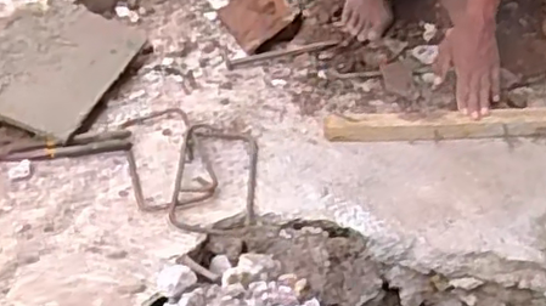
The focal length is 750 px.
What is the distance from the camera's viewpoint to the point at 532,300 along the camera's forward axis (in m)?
1.031

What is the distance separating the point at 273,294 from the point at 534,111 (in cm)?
59.3

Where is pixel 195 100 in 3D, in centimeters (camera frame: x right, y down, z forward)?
(-13.4, -9.1, 131.3)

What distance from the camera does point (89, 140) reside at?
1199 millimetres

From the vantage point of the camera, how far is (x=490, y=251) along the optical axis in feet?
3.312

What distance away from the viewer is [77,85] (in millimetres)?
1252

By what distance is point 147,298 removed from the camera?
933 millimetres

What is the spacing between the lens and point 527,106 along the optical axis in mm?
1287

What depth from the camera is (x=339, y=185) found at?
111.6 cm

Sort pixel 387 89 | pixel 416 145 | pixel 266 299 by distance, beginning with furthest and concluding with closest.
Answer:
1. pixel 387 89
2. pixel 416 145
3. pixel 266 299

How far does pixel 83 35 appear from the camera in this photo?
1357 millimetres

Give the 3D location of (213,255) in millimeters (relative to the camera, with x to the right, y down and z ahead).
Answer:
(-84, 145, 1061)

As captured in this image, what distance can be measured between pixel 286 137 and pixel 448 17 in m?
0.494

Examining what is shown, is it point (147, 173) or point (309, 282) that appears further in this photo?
point (147, 173)

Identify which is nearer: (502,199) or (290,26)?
(502,199)

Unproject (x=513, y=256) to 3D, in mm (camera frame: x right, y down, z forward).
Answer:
(327, 141, 1006)

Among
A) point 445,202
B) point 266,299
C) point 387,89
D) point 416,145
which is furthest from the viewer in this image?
point 387,89

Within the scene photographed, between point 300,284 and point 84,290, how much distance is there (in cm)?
27.6

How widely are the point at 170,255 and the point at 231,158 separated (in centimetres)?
22.4

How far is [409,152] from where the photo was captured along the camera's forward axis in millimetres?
1193

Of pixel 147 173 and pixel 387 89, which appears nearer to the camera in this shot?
pixel 147 173

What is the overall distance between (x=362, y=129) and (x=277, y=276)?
0.321 m

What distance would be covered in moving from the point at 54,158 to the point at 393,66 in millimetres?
618
